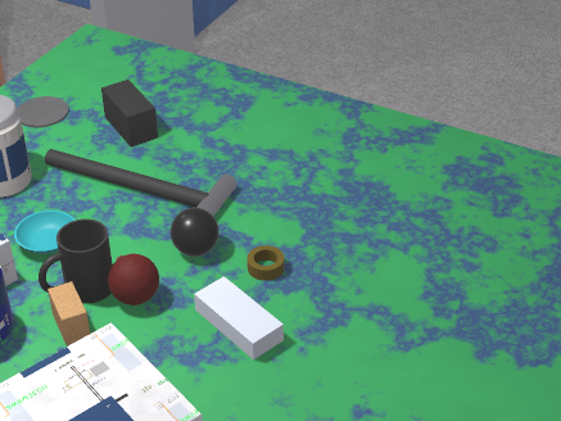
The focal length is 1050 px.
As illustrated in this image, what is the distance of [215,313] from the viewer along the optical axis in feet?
4.315

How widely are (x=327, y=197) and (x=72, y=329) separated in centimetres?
44.1

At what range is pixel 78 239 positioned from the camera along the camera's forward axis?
137.4 centimetres

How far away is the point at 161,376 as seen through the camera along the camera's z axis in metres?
1.196

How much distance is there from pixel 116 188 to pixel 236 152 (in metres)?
0.199

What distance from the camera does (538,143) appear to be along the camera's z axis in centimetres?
277.1

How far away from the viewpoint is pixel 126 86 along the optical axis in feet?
5.460

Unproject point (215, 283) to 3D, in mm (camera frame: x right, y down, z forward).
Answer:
(-85, 94, 1352)

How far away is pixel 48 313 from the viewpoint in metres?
1.350

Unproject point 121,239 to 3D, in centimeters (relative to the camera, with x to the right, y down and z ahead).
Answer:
(-22.4, 4.1, 146.4)

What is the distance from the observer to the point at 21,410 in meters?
1.158

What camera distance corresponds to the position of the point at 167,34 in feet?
9.580

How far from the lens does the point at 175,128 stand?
1.673m

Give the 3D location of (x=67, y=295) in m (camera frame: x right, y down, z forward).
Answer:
(-0.268, 0.108, 1.309)
